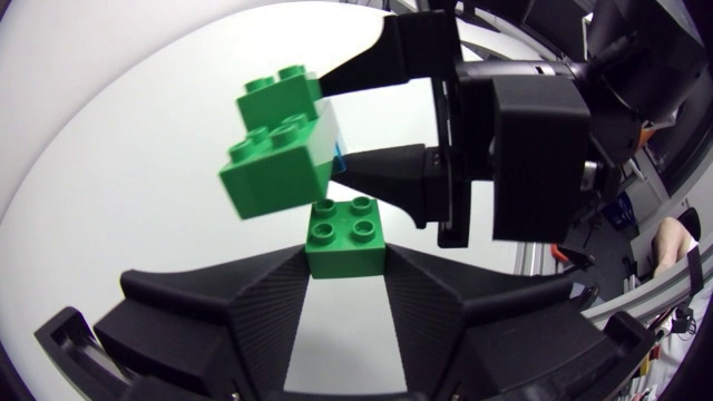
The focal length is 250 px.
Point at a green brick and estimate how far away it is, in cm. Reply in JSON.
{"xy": [345, 246], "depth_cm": 9.3}
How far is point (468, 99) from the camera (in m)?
0.090
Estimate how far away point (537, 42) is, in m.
1.318
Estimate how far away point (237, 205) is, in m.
0.079
